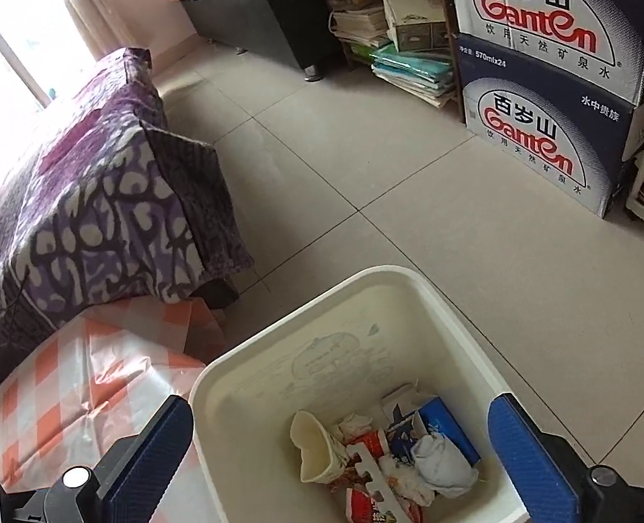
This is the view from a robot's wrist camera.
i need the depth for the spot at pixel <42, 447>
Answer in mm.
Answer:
308
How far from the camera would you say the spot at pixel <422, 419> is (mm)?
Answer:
423
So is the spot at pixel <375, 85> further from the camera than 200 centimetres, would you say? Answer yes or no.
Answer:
No.
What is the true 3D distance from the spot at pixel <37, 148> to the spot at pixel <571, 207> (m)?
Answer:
1.250
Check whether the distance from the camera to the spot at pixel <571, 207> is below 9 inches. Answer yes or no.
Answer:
No.
